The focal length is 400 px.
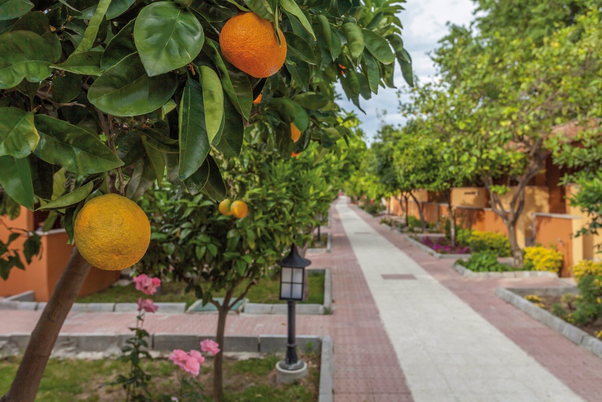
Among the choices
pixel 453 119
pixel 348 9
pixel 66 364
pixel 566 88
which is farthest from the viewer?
pixel 453 119

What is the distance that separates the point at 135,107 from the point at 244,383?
493 centimetres

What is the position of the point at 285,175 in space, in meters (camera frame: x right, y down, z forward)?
(-0.16, -0.26, 4.16)

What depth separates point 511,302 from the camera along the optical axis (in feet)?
27.8

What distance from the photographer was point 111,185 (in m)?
2.46

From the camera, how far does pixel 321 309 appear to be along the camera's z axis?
8.14 meters

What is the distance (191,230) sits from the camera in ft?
13.1

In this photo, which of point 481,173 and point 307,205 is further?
point 481,173

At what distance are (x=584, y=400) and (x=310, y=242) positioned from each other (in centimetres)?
366

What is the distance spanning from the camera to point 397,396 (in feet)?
15.8

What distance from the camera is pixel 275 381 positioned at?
5105 mm

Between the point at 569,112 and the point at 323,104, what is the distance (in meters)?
9.99

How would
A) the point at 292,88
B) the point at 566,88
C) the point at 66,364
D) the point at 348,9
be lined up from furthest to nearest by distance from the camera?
the point at 566,88
the point at 66,364
the point at 292,88
the point at 348,9

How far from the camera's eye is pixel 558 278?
10.2 meters

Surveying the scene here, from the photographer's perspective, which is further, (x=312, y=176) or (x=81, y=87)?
(x=312, y=176)

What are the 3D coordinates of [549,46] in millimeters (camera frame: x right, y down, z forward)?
(5951, -3693, 9625)

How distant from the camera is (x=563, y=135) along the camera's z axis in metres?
9.42

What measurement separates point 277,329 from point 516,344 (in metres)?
3.88

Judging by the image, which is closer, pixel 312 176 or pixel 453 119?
pixel 312 176

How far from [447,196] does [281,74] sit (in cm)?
1732

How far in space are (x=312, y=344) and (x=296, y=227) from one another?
255cm

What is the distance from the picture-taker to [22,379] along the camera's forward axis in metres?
2.02

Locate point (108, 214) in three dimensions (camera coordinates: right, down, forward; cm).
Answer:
(-45, 3, 94)
